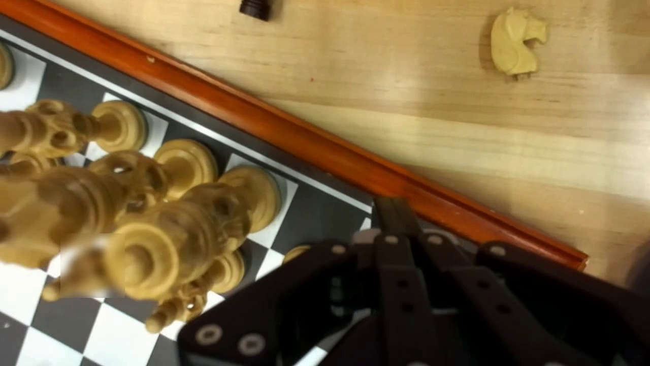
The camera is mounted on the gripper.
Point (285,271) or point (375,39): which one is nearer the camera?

Going with point (285,271).

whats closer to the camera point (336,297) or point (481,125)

It's point (336,297).

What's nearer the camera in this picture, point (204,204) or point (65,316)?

Point (204,204) is nearer.

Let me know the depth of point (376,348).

Somewhere near 0.082 metres.

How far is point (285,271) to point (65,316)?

Close to 0.203 metres.

